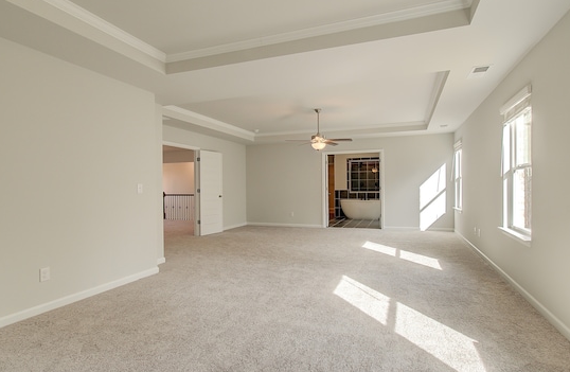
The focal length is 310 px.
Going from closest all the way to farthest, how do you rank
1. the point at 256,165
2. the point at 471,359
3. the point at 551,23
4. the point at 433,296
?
1. the point at 471,359
2. the point at 551,23
3. the point at 433,296
4. the point at 256,165

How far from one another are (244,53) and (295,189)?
5.81 m

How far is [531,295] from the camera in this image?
112 inches

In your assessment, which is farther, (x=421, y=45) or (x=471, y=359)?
(x=421, y=45)

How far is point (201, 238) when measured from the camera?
680 cm

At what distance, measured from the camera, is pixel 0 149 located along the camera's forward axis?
2658 mm

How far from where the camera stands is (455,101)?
15.2ft

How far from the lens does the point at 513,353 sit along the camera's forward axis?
2.01 m

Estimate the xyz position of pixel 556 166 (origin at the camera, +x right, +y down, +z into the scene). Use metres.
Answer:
(2.16, -0.15, 2.37)

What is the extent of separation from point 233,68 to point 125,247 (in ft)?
8.28

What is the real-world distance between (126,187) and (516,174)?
184 inches

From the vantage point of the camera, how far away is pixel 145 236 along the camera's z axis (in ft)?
13.5

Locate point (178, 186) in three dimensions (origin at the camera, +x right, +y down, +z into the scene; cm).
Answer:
(-422, 0, 1227)

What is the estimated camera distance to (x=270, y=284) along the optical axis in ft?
11.8

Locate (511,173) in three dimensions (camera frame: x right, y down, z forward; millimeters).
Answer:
(2679, -150, 3542)

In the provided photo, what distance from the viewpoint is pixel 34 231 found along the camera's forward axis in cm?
288

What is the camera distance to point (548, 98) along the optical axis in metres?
2.50

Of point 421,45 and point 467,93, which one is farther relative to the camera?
point 467,93

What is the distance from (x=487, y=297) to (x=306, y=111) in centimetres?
420

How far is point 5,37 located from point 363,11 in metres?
3.06

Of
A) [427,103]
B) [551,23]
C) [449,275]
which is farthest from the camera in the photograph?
[427,103]

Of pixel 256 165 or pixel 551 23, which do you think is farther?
pixel 256 165

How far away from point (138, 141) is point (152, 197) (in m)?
0.77
